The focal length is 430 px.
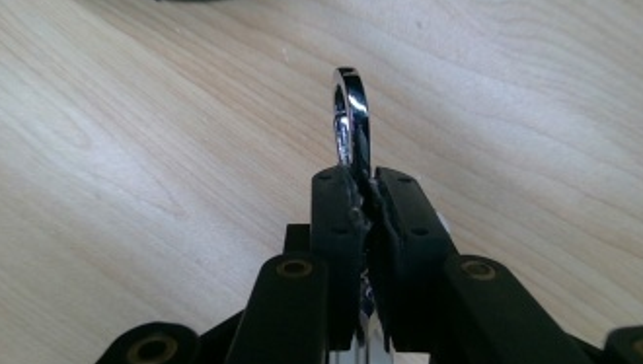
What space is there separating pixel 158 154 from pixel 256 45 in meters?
0.062

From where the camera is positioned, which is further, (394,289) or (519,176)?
(519,176)

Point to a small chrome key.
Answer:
(351,121)

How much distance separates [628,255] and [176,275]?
7.77 inches

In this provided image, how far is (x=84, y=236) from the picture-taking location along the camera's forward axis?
183 mm

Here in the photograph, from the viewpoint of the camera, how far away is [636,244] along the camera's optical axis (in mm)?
182

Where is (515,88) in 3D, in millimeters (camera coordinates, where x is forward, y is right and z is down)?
(177, 82, -39)

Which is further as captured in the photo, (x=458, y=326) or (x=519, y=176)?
(x=519, y=176)

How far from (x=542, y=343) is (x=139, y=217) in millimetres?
166

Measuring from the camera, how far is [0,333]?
0.609ft

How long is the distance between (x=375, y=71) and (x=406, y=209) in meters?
0.103

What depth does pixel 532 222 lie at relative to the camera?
18.1cm

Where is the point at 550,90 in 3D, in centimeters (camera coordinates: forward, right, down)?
(17.8, 9.7, -3.9)

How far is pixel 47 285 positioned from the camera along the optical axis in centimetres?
18.4

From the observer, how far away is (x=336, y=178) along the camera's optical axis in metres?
0.108

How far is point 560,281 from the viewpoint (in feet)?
0.599

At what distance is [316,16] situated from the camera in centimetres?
17.6

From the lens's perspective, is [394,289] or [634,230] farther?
[634,230]
